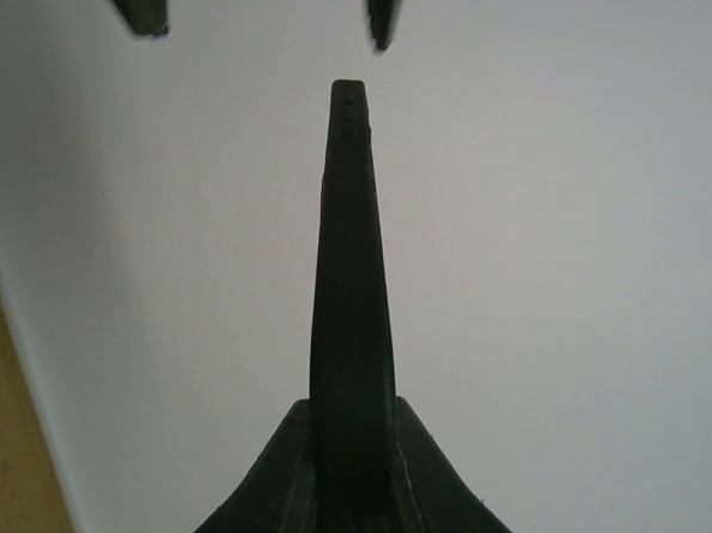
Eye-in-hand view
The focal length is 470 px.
Estimate the distance from the camera to the spot at pixel (190, 343).
A: 0.89 metres
B: 1.56 metres
C: 2.73 metres
D: 0.51 metres
D
How far is the spot at pixel (147, 461) beyond the spot at pixel (402, 462) as seen from the camera?
A: 0.91 metres
B: 1.82 metres
C: 0.45 metres
D: 0.23 metres
C
Looking at this photo, is the spot at pixel (317, 385) farther from the camera than the spot at pixel (175, 486)?
A: No
B: Yes
A
Distance from camera to the spot at pixel (692, 255): does it exceed 0.2 metres?
A: No
B: Yes
B
Estimate the true distance between the spot at pixel (190, 343) and the spot at pixel (402, 462).
A: 0.33 metres
B: 0.48 metres
B
